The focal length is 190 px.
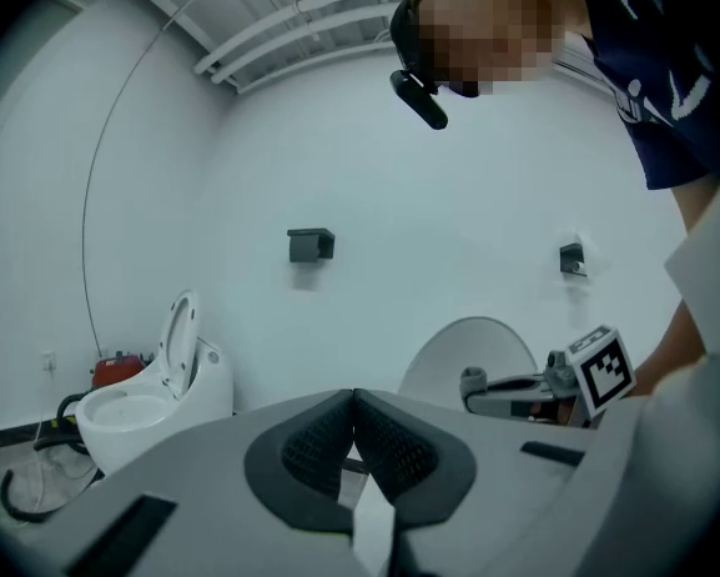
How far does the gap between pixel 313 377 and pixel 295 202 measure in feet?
2.872

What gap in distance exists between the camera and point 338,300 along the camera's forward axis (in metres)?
0.811

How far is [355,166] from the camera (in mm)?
842

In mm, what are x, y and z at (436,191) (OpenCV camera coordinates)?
(332, -423, 750)

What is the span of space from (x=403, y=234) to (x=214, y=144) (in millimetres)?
1842

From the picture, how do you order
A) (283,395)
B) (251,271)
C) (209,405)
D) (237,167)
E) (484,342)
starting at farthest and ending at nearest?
(237,167), (251,271), (283,395), (209,405), (484,342)

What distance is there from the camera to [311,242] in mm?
744

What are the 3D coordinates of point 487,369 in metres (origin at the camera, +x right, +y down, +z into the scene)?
(0.308, 0.190, 0.384)

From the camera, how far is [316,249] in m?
0.741

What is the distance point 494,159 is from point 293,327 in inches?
49.37

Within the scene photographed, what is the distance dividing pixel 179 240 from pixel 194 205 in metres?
0.311

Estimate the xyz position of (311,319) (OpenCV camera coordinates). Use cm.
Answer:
(-22.2, 13.9, 83.3)

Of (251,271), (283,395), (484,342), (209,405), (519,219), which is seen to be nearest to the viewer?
(484,342)

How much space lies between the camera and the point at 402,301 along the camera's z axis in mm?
753

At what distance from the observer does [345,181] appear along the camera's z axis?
847 mm

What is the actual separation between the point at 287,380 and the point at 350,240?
0.743 metres

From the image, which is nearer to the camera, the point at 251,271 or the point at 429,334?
the point at 429,334

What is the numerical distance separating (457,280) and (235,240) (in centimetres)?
118.5

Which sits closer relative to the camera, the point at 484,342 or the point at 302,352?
the point at 484,342

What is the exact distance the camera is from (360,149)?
84.4cm

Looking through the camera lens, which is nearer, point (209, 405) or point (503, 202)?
point (209, 405)

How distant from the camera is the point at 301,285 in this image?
33.73 inches

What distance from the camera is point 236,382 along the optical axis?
915 mm
